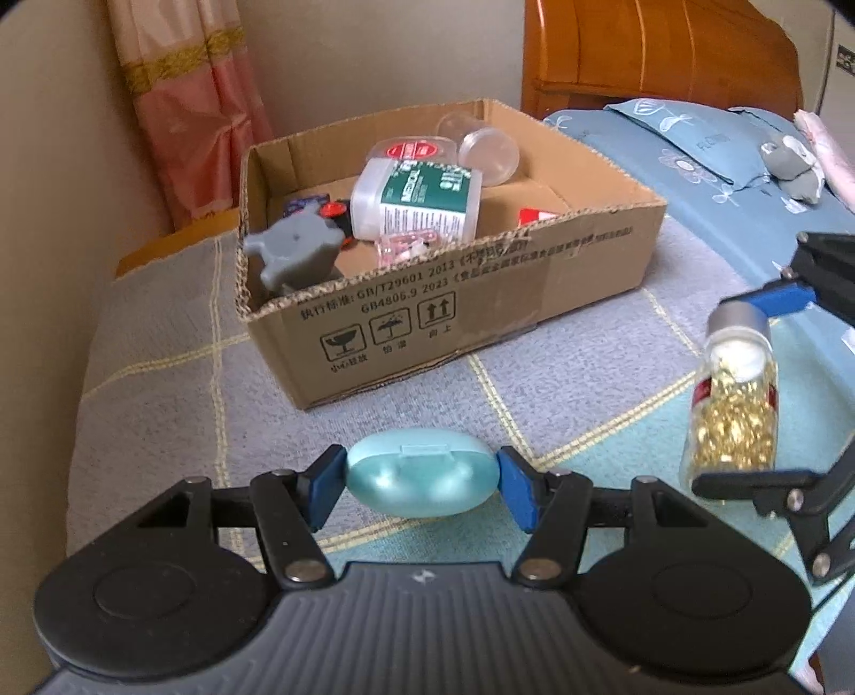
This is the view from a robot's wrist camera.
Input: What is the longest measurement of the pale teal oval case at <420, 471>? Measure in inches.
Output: 2.1in.
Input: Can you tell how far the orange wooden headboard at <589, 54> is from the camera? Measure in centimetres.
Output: 74.7cm.
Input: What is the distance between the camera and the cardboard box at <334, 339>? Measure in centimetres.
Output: 18.4cm.
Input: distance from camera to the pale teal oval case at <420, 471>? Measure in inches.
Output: 5.2in.
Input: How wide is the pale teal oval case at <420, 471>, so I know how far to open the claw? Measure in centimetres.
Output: 3.3cm.
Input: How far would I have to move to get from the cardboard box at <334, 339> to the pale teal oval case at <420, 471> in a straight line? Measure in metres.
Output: 0.081m.
